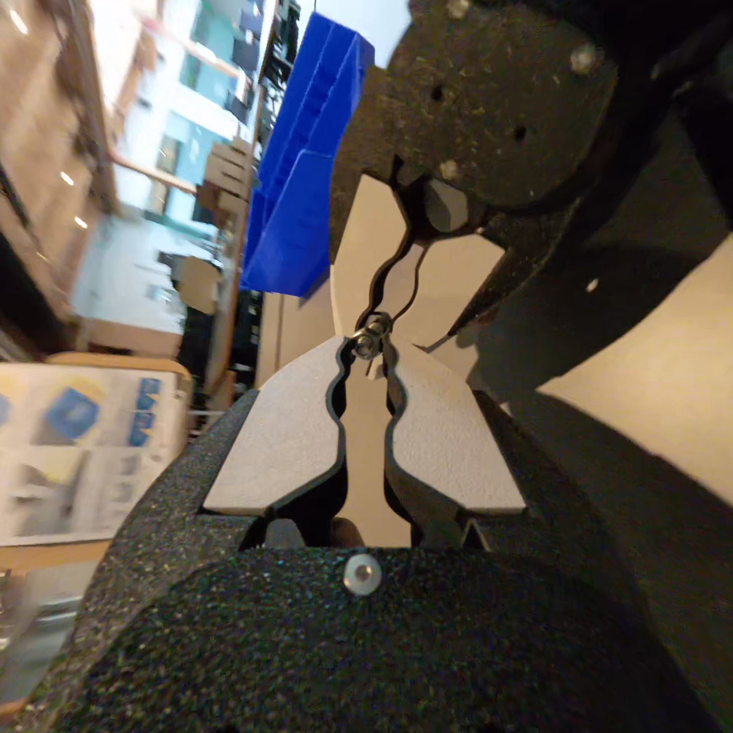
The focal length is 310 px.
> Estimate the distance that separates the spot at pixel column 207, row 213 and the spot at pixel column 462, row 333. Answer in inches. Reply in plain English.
The actual distance between the spot at pixel column 207, row 213 and the spot at pixel column 462, row 333 is close to 124.1 in.
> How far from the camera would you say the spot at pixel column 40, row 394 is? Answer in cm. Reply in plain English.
The spot at pixel column 40, row 394 is at a depth of 52.9 cm.
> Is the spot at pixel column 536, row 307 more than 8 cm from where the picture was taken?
yes
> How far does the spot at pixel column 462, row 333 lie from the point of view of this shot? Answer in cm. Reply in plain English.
The distance between the lens and the spot at pixel column 462, row 333 is 21.9 cm.
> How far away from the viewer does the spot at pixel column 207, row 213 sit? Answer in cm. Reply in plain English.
The camera is separated from the spot at pixel column 207, row 213 by 268.6 cm.
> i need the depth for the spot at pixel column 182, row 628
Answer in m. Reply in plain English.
The spot at pixel column 182, row 628 lies at roughly 0.044 m from the camera.
